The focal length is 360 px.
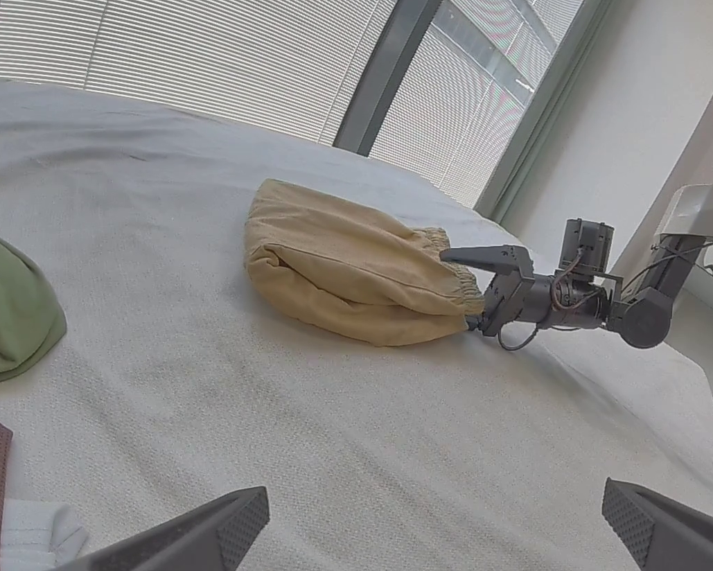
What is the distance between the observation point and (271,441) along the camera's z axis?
0.192 meters

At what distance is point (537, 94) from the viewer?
1.685 metres

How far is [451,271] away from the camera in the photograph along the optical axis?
1.183ft

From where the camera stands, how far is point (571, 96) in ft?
5.571

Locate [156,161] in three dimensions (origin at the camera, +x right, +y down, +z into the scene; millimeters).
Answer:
(-294, -181, 493)

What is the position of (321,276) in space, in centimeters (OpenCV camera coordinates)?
(-2.7, -0.7, 28.5)

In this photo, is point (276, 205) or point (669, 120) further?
point (669, 120)

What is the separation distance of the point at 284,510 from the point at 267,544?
0.020m

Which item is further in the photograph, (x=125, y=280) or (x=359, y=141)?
(x=359, y=141)

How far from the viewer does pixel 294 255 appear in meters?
0.275

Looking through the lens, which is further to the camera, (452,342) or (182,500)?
(452,342)

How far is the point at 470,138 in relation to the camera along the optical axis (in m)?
1.745

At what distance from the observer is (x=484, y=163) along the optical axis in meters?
1.899

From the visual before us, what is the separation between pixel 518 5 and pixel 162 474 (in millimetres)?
2085

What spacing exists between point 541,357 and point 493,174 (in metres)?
1.766

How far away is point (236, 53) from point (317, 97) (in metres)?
0.357

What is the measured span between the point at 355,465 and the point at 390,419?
5.0cm

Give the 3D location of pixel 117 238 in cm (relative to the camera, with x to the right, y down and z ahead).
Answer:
(-21.3, -4.3, 29.7)

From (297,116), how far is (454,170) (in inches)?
35.48

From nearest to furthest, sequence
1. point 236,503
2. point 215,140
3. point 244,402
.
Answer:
point 236,503 < point 244,402 < point 215,140

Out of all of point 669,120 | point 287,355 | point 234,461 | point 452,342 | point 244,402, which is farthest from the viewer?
point 669,120

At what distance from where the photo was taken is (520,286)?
0.327m

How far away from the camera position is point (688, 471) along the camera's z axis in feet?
0.925
